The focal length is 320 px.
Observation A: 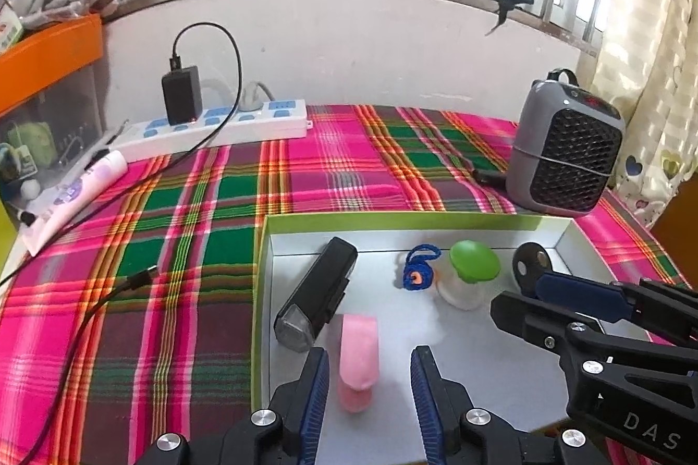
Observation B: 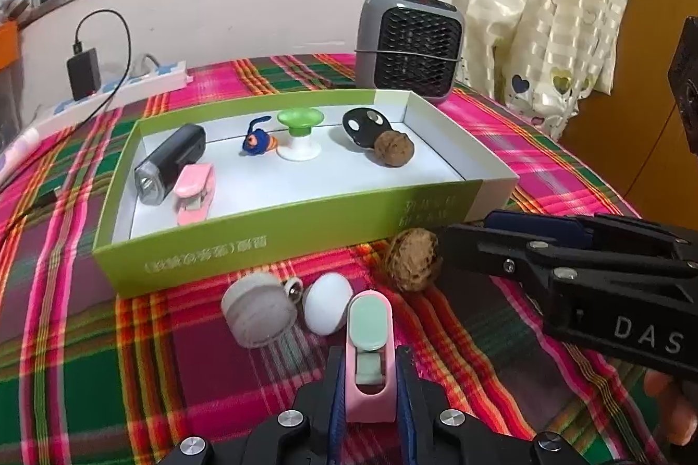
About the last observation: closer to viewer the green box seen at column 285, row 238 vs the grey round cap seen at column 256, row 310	The grey round cap
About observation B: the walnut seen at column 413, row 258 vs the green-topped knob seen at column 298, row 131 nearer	The walnut
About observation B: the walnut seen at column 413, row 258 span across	2.5 cm
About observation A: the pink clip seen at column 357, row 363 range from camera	13.9 cm
